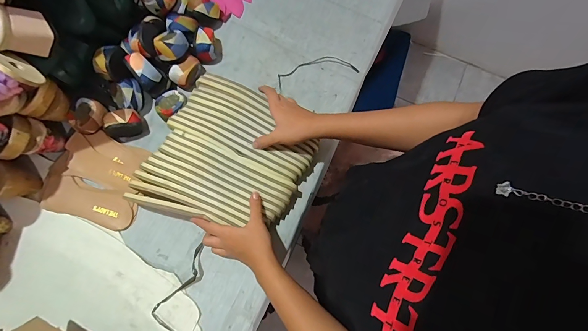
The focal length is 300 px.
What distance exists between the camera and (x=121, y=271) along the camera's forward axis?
51.6 cm

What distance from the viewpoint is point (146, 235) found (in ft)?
1.75

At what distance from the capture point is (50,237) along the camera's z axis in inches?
20.64

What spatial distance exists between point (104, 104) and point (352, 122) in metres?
0.46

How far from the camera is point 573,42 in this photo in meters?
1.21

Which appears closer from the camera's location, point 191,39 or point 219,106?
point 219,106

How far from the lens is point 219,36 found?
628 mm

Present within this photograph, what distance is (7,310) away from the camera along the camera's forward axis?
0.50 meters

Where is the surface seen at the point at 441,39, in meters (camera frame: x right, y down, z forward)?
(0.657, -0.559, 1.340)

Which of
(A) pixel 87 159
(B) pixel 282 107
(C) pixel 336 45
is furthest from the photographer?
(C) pixel 336 45

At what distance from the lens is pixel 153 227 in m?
0.54

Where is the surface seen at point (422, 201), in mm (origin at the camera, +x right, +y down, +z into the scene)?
(95, 27, 223)

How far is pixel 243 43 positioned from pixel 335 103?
22.8 cm

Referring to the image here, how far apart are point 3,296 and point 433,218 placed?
679 mm

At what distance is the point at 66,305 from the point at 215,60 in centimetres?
50.8

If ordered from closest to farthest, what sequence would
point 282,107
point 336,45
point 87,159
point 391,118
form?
point 391,118 < point 282,107 < point 87,159 < point 336,45

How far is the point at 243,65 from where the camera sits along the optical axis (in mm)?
611

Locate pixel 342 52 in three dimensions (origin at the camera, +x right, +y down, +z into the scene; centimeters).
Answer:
(10.0, -23.1, 61.8)

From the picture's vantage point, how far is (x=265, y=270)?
1.407 ft

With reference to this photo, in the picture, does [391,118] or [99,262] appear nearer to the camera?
[391,118]

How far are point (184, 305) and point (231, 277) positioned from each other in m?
0.09

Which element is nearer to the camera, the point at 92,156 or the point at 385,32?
the point at 92,156

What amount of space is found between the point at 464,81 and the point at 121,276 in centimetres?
151.2
